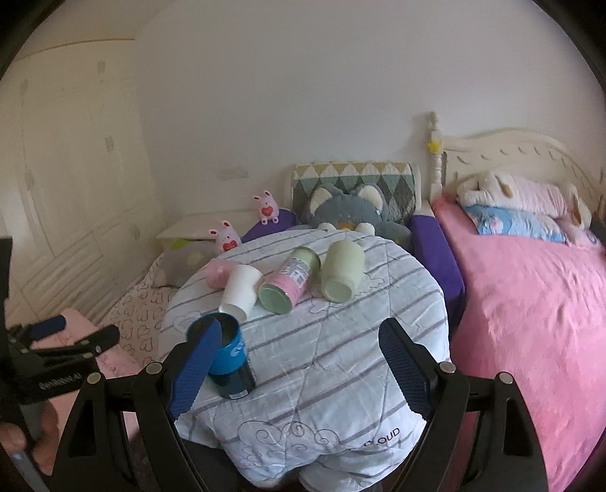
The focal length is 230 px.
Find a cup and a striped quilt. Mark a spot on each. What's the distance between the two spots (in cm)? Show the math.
Cup: pixel (238, 299), depth ≈ 38.1 cm
Striped quilt: pixel (327, 410), depth ≈ 24.1 cm
Difference across the image ≈ 17.8 cm
Depth difference = 38.1 − 24.1 = 14.0 cm
Distance = √(difference across the image² + depth difference²) = √(17.8² + 14.0²) = 22.6 cm
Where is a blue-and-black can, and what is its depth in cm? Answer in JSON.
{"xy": [230, 371], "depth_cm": 24.2}
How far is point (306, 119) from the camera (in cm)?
120.3
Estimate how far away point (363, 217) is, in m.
1.044
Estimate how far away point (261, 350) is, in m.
0.342
